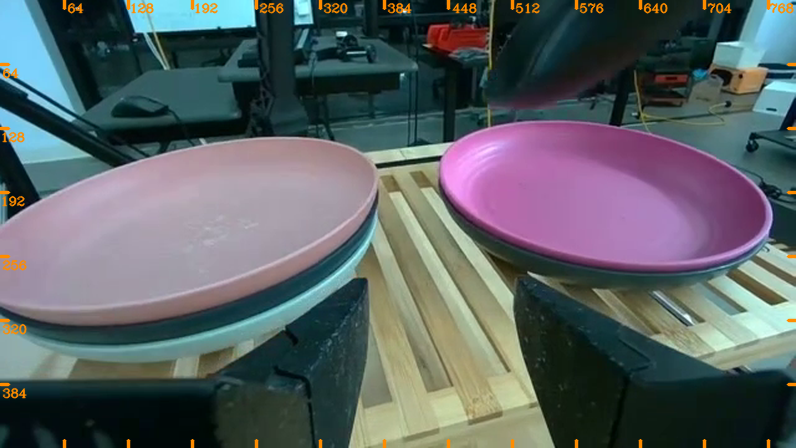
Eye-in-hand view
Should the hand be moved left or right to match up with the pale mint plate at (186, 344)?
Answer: Left, that's it.
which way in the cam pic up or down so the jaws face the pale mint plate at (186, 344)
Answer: Shift down, then it points at the pale mint plate at (186, 344).
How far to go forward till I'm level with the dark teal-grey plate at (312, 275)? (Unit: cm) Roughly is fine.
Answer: Around 6cm to go.
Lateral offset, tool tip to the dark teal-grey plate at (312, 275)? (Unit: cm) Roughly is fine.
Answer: For the dark teal-grey plate at (312, 275): 5cm left.
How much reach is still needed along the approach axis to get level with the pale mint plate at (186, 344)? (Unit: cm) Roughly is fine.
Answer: The pale mint plate at (186, 344): 4cm.
